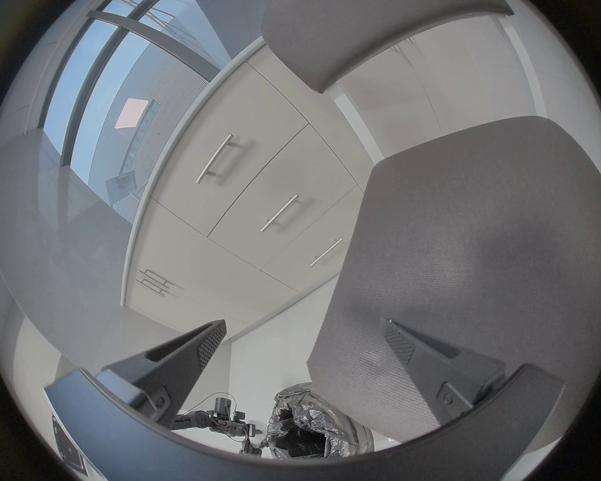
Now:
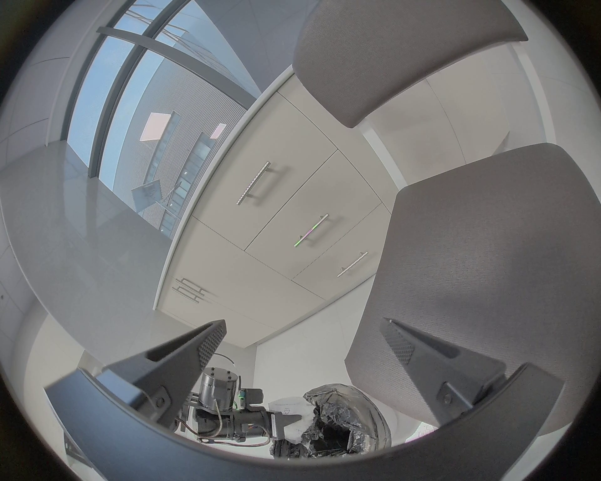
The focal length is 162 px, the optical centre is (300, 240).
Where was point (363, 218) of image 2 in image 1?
[337, 201]
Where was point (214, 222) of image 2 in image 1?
[174, 204]
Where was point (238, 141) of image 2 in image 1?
[200, 114]
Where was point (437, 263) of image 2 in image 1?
[423, 234]
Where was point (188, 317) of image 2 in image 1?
[156, 313]
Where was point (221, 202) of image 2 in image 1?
[181, 181]
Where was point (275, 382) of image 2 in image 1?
[251, 380]
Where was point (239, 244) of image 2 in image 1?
[202, 229]
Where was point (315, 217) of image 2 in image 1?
[283, 198]
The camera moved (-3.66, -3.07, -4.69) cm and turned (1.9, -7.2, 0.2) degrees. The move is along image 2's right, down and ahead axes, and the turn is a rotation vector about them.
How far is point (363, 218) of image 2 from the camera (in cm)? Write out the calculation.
In image 1: (337, 201)
Lens distortion: small
Corrected for the turn = (337, 201) rotated by (-1.9, 7.2, -0.2) degrees = (359, 205)
Disparity in y = 205 - 218 = -13 px
Pixels from centre = 205 - 240 = -35 px
Depth = (focal length · move down - pixels from centre · move ahead) / disparity = (162 · (-3.07) - (-35) · (-4.69)) / (-13) = (-497.34 - 164.15) / (-13) = -661.49 / (-13) = 50.9 cm
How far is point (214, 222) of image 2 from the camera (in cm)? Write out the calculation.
In image 1: (174, 204)
Lens distortion: too large to triangulate
Depth by eye ≈ 49.4 cm
